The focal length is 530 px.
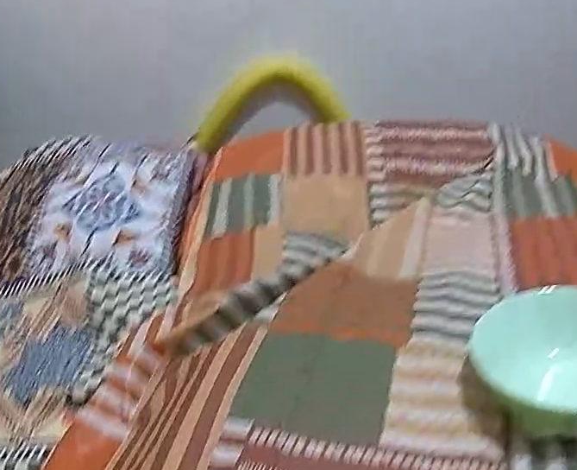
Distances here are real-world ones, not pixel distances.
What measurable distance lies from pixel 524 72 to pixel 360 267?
4.146ft

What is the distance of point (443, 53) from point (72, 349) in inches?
50.99

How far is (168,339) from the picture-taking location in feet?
1.522

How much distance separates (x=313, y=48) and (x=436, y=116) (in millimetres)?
425

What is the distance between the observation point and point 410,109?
60.08 inches

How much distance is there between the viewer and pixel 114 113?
1.462 m

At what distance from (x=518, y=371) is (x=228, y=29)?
127.2cm

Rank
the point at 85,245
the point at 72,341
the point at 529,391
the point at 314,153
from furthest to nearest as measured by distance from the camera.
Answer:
the point at 314,153 > the point at 85,245 > the point at 72,341 > the point at 529,391

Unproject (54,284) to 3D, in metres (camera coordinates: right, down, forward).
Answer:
(-0.286, 0.047, 0.603)

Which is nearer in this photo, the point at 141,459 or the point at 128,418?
the point at 141,459

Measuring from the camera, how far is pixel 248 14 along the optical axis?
1362mm

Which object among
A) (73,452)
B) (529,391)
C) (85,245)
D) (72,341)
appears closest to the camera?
(529,391)

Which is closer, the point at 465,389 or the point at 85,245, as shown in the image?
the point at 465,389

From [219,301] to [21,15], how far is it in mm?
1278

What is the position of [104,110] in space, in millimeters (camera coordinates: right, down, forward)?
(-532, -379, 1453)

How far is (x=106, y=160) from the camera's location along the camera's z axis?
29.07 inches

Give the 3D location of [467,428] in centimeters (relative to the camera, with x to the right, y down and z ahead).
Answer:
(12.2, 12.9, 32.8)

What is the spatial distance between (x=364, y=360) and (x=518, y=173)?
0.456 metres

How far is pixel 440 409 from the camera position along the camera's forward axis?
1.131 ft

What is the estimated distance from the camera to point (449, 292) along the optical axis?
46.3 centimetres

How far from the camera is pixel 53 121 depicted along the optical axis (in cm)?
144.7

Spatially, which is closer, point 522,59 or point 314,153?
point 314,153

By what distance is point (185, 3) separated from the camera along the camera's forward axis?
133.3 centimetres
